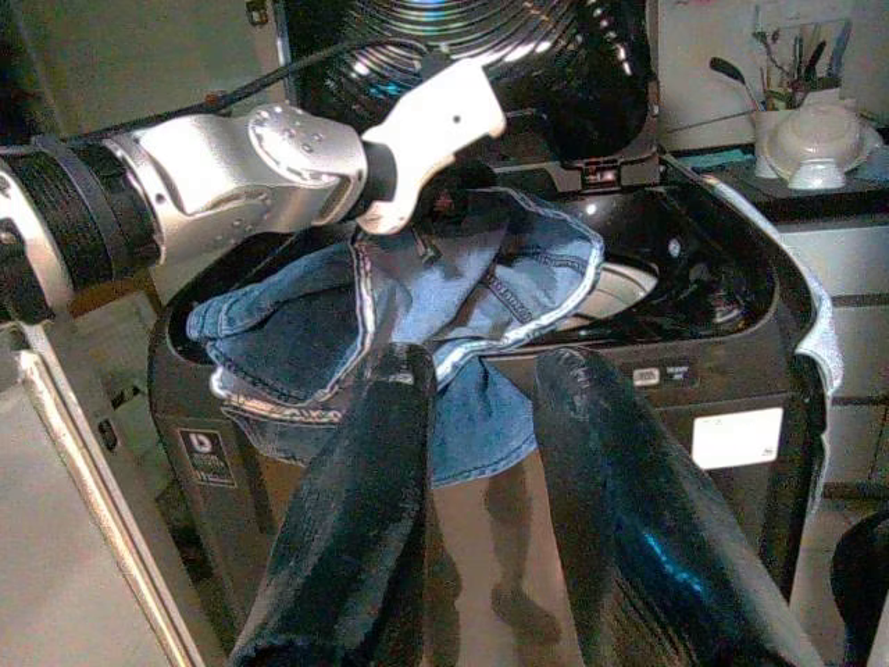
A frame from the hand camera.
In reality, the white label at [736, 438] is 62 mm wide.
